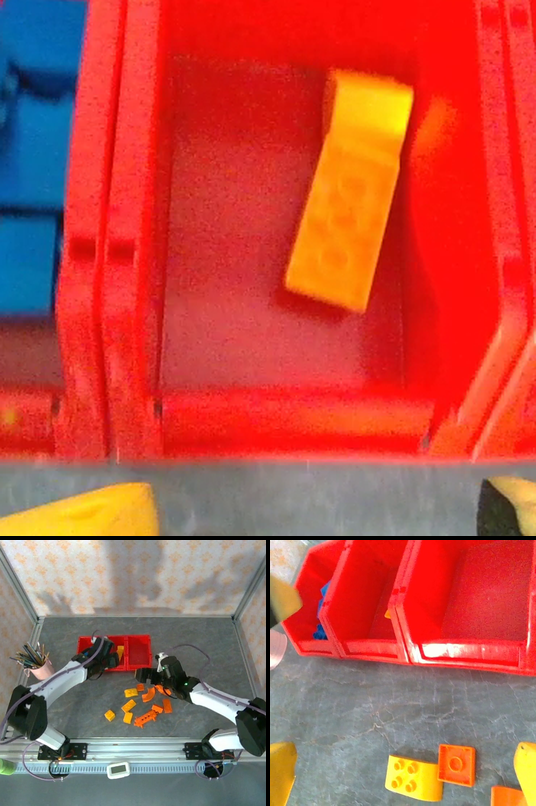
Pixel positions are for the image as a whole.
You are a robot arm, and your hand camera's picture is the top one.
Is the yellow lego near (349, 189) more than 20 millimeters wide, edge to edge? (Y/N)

Y

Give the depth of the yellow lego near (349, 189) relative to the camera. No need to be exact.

The yellow lego near (349, 189) lies at roughly 0.22 meters from the camera.

